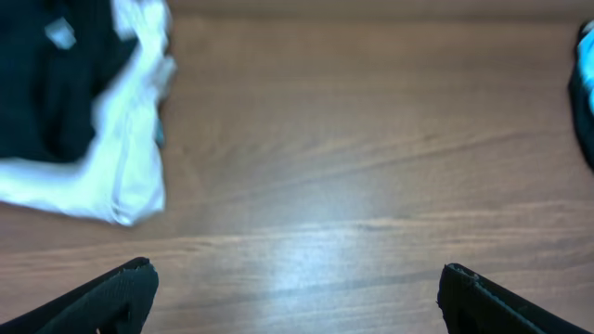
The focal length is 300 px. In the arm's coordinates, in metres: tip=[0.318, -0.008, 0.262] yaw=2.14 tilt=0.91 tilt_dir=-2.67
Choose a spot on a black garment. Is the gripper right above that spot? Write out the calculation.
Black garment: pixel (54, 78)
Spot straight below the gripper: (266, 300)
Offset right in the picture ≈ -0.224 m
Offset up in the picture ≈ 0.194 m
Picture right, in the arm's axes = (cos(yaw), sin(yaw)) = (cos(2.14), sin(2.14)) = (-0.539, 0.842)
Picture up, in the arm's axes = (-sin(yaw), cos(yaw)) = (-0.842, -0.539)
Move = offset right · picture right + offset up · picture up = -0.224 · (-0.539, 0.842) + 0.194 · (-0.842, -0.539) = (-0.043, -0.293) m
Target = tip + move = (0.318, -0.008) + (-0.043, -0.293) = (0.275, -0.301) m
Distance to move = √((-0.043)² + (-0.293)²) = 0.296 m
Lined up (within 0.02 m)? 0.296 ≥ 0.02, so no
